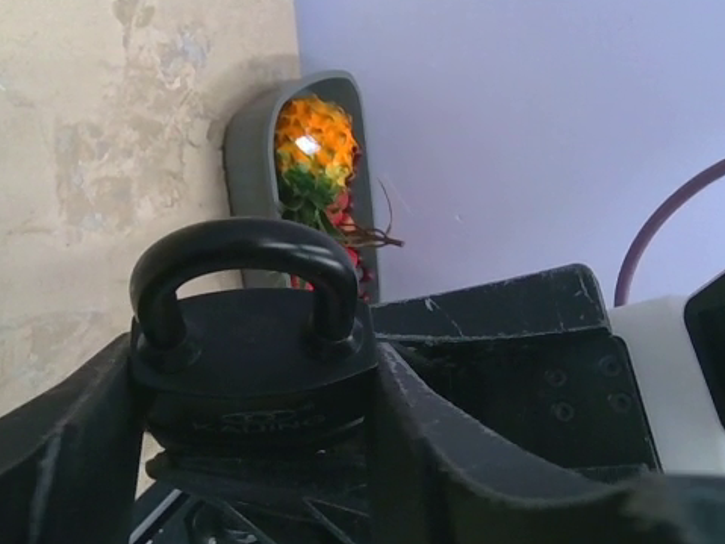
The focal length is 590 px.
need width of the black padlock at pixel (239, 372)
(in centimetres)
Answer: 5.0 centimetres
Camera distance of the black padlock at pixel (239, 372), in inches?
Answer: 4.6 inches
